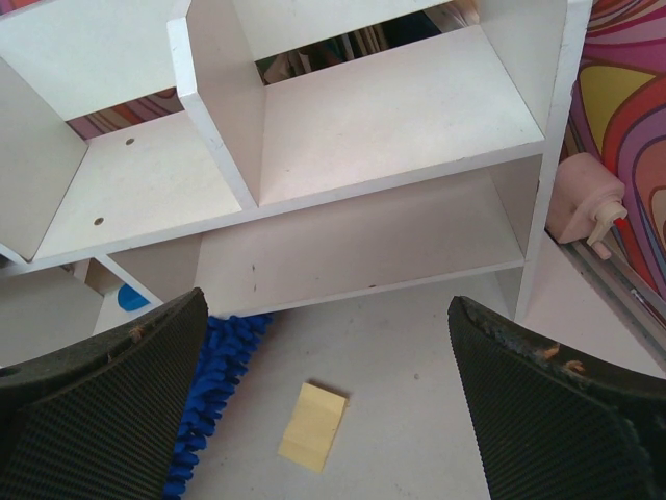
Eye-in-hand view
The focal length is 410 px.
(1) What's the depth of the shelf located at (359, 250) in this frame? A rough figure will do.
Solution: 15 in.
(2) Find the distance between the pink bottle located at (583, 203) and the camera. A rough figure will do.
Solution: 17 in.
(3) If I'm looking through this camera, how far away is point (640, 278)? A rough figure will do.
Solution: 18 in.
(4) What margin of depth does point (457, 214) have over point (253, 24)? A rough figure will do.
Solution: 3 in.
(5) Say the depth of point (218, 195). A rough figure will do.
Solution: 12 in.
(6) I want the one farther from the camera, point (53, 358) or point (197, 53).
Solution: Point (197, 53).
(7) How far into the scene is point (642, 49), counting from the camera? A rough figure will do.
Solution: 13 in.
